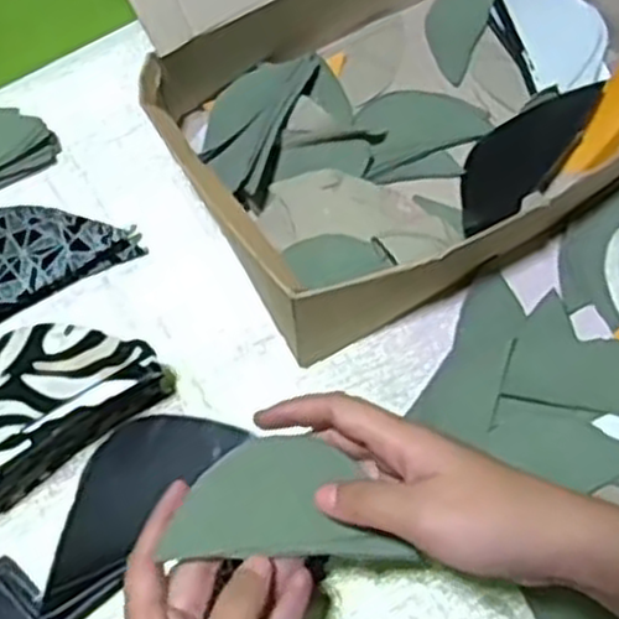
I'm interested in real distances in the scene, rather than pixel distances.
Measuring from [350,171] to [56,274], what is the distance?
202mm

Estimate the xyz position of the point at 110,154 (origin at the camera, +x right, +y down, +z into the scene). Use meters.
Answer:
(-0.141, -0.110, 0.635)

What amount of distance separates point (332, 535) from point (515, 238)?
24.1 centimetres

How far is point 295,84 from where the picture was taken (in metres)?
0.606

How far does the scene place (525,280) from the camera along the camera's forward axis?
59.2 cm

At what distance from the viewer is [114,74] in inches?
25.71

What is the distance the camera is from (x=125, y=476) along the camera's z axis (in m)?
0.536

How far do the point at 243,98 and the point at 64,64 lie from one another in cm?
14.5

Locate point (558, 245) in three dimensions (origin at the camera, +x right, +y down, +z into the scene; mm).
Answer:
(160, -43, 596)

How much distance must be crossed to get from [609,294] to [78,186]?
35.7 centimetres

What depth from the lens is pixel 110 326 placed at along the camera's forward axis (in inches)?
23.90

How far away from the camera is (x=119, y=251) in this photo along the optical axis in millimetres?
594

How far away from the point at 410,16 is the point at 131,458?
1.217 ft

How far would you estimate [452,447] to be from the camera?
41.1 cm

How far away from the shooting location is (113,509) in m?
0.528

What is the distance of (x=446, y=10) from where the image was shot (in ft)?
2.179

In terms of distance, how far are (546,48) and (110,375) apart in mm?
376

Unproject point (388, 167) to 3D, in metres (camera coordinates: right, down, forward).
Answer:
(0.053, -0.096, 0.609)
